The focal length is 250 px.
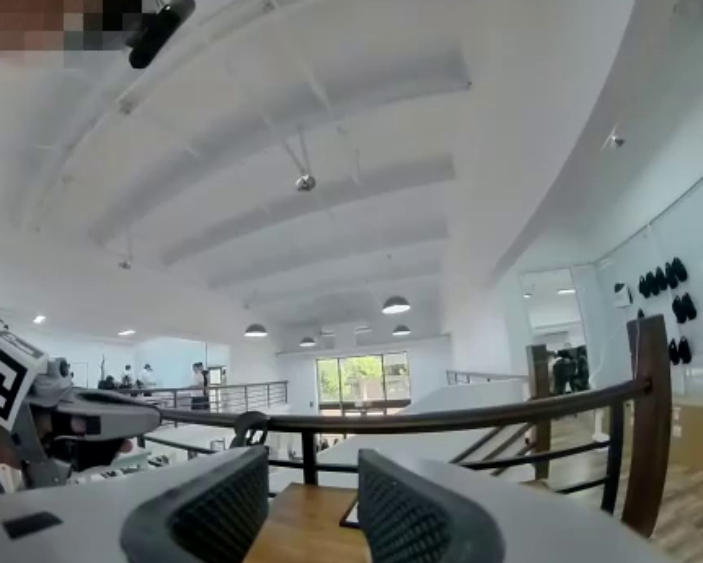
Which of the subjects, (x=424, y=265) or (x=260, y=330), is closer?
(x=260, y=330)

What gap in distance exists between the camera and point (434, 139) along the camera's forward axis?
2.90m

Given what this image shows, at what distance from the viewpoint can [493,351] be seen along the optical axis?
3.46 meters

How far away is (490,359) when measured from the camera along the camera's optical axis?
3603 millimetres

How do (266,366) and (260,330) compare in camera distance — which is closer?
(260,330)

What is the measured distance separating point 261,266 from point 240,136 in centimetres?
304.1

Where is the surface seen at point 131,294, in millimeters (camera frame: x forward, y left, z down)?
(4043, 4684, 112)

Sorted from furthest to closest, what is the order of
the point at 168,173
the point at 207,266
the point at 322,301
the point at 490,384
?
the point at 322,301
the point at 207,266
the point at 168,173
the point at 490,384

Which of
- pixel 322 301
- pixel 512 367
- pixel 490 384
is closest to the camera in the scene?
pixel 490 384

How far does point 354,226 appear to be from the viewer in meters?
4.36

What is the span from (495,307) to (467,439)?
2065mm

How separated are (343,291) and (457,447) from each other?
4.20 metres

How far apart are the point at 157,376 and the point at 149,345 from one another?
74.7cm

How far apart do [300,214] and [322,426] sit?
3.30 meters

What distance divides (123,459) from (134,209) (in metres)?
3.41

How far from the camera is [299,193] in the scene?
3467 millimetres

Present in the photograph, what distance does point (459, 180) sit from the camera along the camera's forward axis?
3.24 meters

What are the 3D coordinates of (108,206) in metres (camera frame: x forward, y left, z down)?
(2.513, 3.388, -1.249)

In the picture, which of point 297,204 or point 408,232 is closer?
point 297,204

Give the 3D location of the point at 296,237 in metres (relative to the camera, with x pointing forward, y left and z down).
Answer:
(4.362, 0.980, -0.809)

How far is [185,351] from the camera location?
182.56 inches

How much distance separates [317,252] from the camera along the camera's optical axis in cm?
494.3

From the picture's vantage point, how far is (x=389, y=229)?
4574mm
